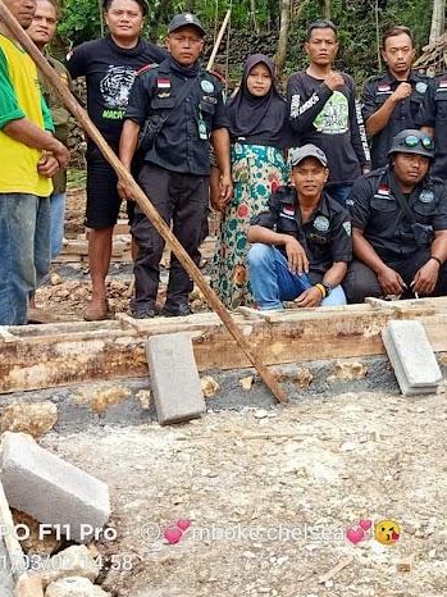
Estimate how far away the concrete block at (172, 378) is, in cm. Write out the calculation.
Endpoints: (163, 334), (182, 422)
Actual size ≈ 38.4 cm
Size in pixels = √((182 - 163)² + (422 - 334)²) = 90 px
Focal length ≈ 850 px
Depth = focal length · actual size / size in pixels = 850 · 38.4 / 90 = 362.7 cm
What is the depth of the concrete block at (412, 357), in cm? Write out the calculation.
Endpoints: (397, 320), (424, 394)
Actual size ≈ 37.8 cm
Size in pixels = √((424 - 397)² + (394 - 320)²) = 79 px
Depth = focal length · actual size / size in pixels = 850 · 37.8 / 79 = 406.7 cm
